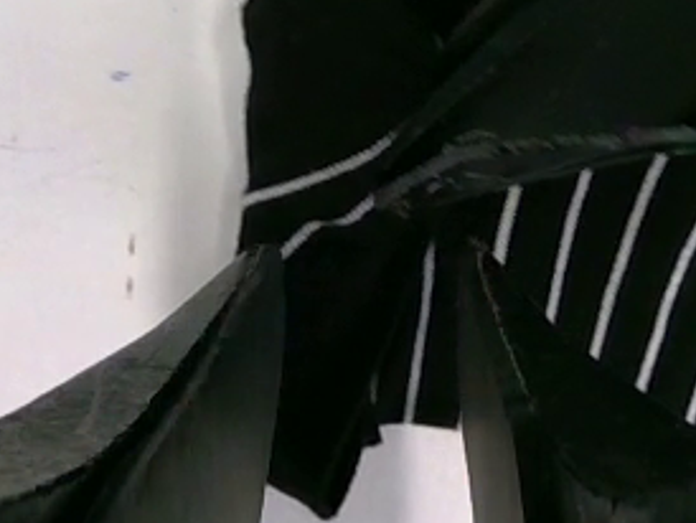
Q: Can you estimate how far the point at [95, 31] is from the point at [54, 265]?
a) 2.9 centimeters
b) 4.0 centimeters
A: b
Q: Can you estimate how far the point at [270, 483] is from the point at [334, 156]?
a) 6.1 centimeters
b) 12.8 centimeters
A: a
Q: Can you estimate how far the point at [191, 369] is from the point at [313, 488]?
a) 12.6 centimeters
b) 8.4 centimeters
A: b
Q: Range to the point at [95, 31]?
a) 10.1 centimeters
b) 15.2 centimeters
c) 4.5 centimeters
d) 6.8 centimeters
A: b
